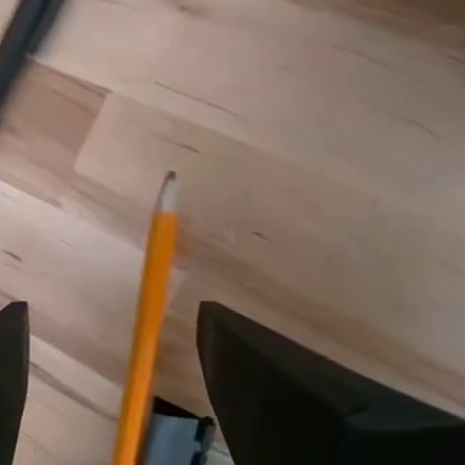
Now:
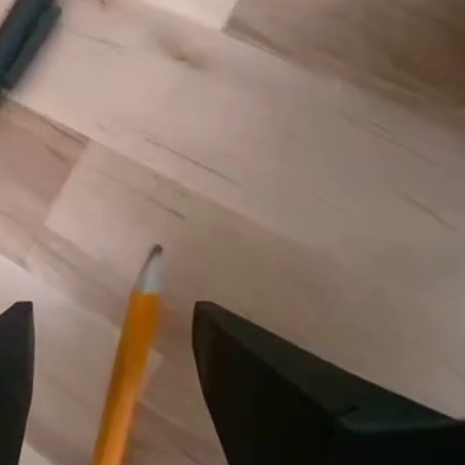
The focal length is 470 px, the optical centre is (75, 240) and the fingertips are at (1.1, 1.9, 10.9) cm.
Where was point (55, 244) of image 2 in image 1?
[85, 185]
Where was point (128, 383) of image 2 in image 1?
[152, 313]
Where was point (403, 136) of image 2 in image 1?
[391, 57]
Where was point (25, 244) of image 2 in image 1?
[58, 187]
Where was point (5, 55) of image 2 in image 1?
[27, 23]
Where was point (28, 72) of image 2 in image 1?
[49, 36]
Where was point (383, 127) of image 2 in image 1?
[372, 51]
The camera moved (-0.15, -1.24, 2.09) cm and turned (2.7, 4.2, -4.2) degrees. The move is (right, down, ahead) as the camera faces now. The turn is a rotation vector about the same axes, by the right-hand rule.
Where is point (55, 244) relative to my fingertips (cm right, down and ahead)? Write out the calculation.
In image 1: (85, 185)
Lens distortion: small
With the camera's turn undone = (85, 185) rotated by (-2.7, -4.2, 4.2) degrees = (54, 207)
Parallax in y = 207 - 244 = -37 px
Pixels from centre = 207 - 240 = -33 px
Depth = (focal length * move down - pixels from centre * move ahead) / parallax = (470 * (-1.24) - (-33) * 2.09) / (-37) = (-582.8 - (-68.97)) / (-37) = -513.83 / (-37) = 13.9 cm
Right of the camera = (x - centre x) * depth / focal length = (55 - 75) * 13.9 / 470 = -0.6 cm
Down from the camera = (y - centre y) * depth / focal length = (244 - 240) * 13.9 / 470 = 0.1 cm
Offset = (right, down, depth) - fingertips = (-0.6, 0.1, 13.9) - (1.1, 1.9, 10.9) = (-1.7, -1.8, 3.0) cm
Would closing now pinch that exact spot? no
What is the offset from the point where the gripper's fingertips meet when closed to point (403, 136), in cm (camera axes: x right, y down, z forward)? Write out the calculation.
In image 1: (391, 57)
Lens distortion: small
With the camera's turn undone = (391, 57) rotated by (-2.7, -4.2, 4.2) degrees = (350, 110)
Parallax in x = 350 - 403 = -53 px
Pixels from centre = 350 - 75 = 275 px
Depth = (focal length * move right - pixels from centre * move ahead) / parallax = (470 * (-0.15) - 275 * 2.09) / (-53) = (-70.5 - 574.75) / (-53) = -645.25 / (-53) = 12.2 cm
Right of the camera = (x - centre x) * depth / focal length = (403 - 75) * 12.2 / 470 = 8.5 cm
Down from the camera = (y - centre y) * depth / focal length = (136 - 240) * 12.2 / 470 = -2.7 cm
Offset = (right, down, depth) - fingertips = (8.5, -2.7, 12.2) - (1.1, 1.9, 10.9) = (7.4, -4.6, 1.3) cm
Would closing now pinch that exact spot? no
